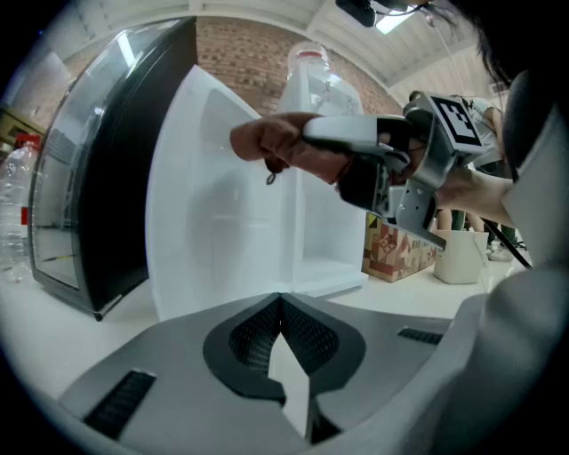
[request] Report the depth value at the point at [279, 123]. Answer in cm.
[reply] 10.8 centimeters
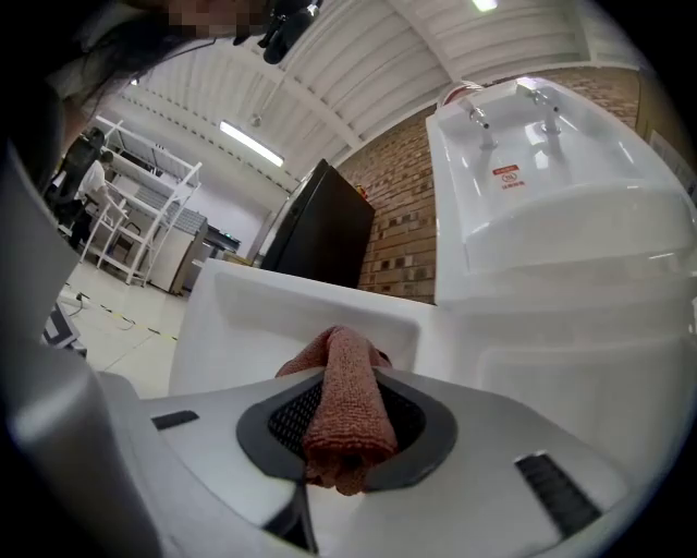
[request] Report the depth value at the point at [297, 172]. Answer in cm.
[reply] 284.7 centimeters
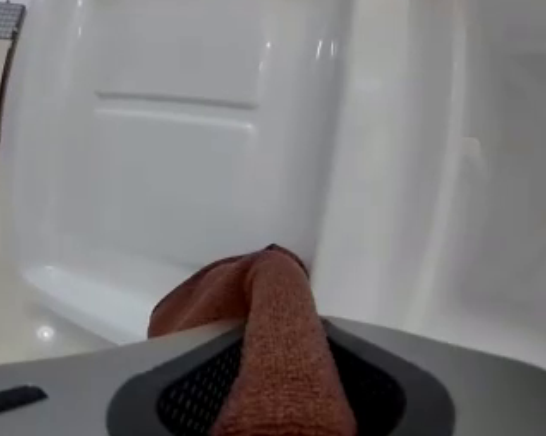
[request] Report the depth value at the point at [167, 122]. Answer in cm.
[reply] 17.3 centimeters
